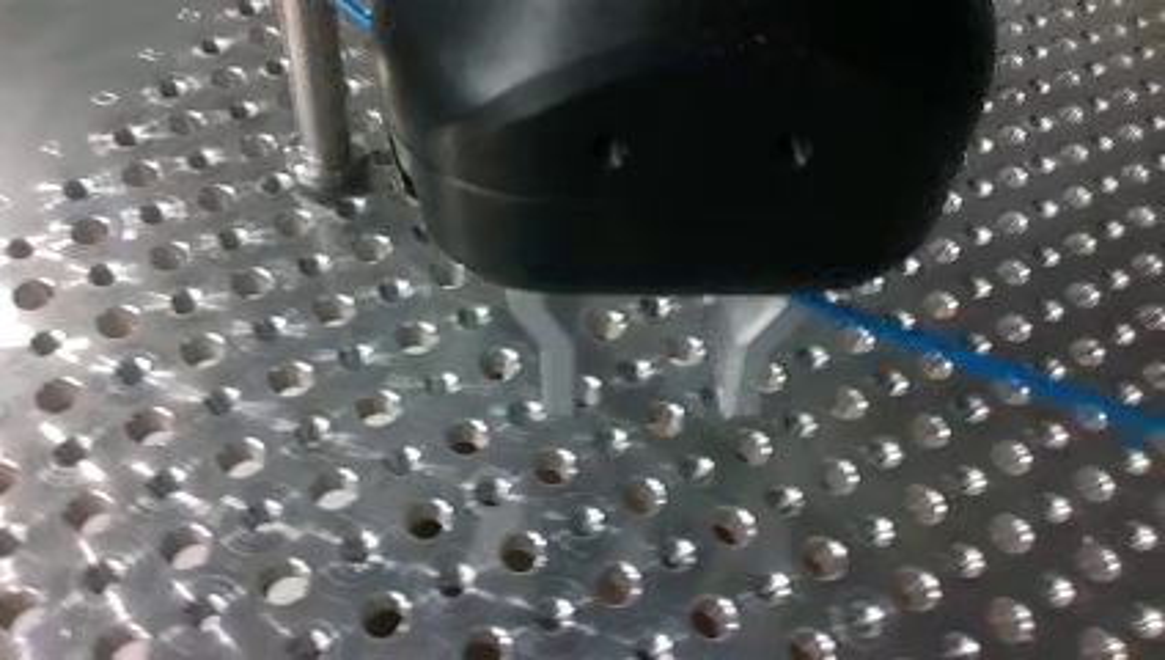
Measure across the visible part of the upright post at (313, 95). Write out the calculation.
True span ≈ 1.2 cm
Edge pixels: (293, 98), (345, 93)
Span in pixels = √((345 − 293)² + (98 − 93)²) = 52 px
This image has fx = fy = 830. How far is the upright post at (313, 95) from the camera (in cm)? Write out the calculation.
Distance from the camera = focal length × true span ÷ span in pixels = 830 × 1.2 ÷ 52 = 19.2 cm
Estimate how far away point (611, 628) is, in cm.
16.3
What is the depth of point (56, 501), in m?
0.161
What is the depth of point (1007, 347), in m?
0.216
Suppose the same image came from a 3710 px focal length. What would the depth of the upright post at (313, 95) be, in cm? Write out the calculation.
Distance from the camera = focal length × true span ÷ span in pixels = 3710 × 1.2 ÷ 52 = 85.6 cm
